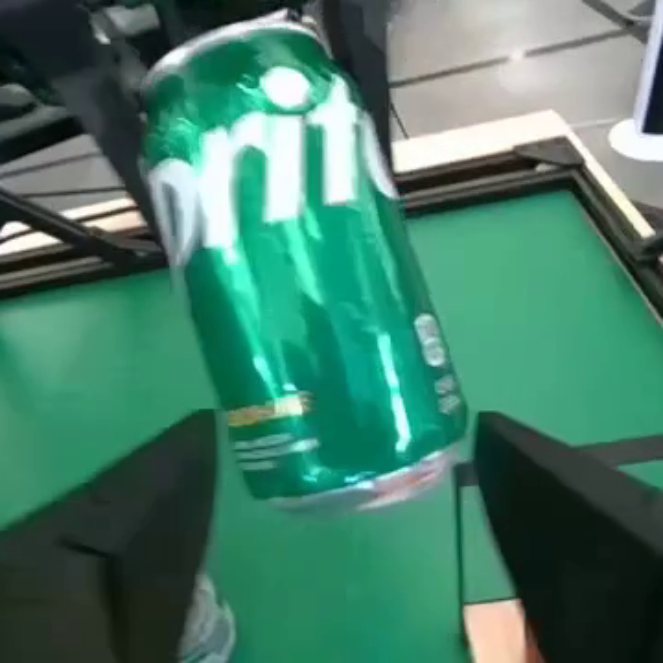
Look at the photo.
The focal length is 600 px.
Prompt: Should the TCP slide left or right to align with the green Sprite can at (293, 264)? Tell me briefly.
Response: Looks like left.

Prompt: Give the straight-line distance between the silver lid at (297, 26) and the tool tip. No need to be exact. Tell me briefly.
Response: About 112 mm from the silver lid at (297, 26).

Prompt: In the approach direction, what's the distance between the fingertips and the green Sprite can at (293, 264)? No need to be exact. Tell me briefly.
Response: The green Sprite can at (293, 264): 45 mm.

